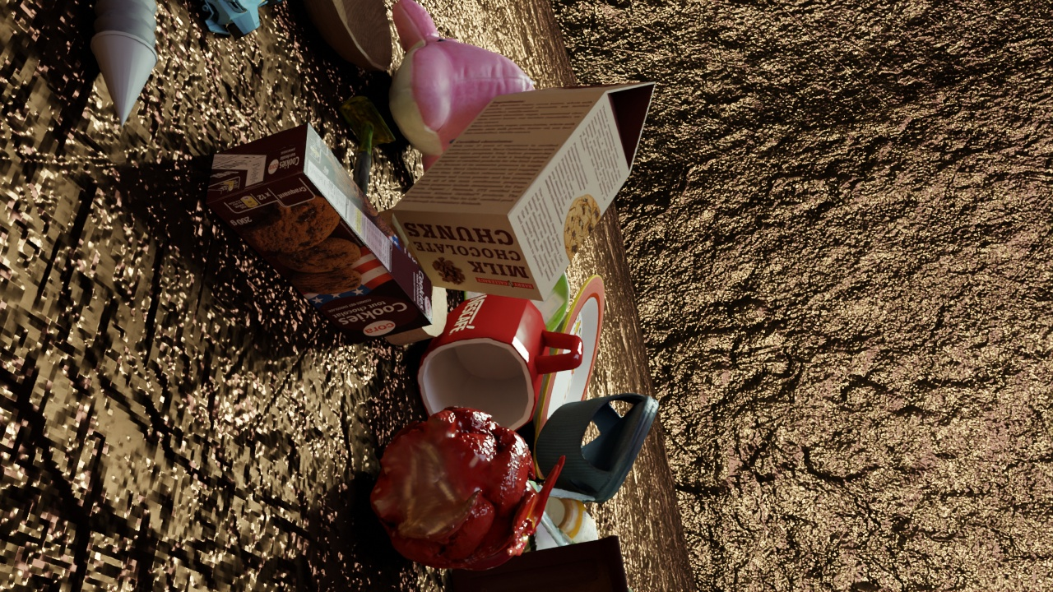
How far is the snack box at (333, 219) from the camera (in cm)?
40.4
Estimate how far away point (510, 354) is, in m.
0.529
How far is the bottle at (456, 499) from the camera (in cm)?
43.9
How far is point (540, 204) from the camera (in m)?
0.506
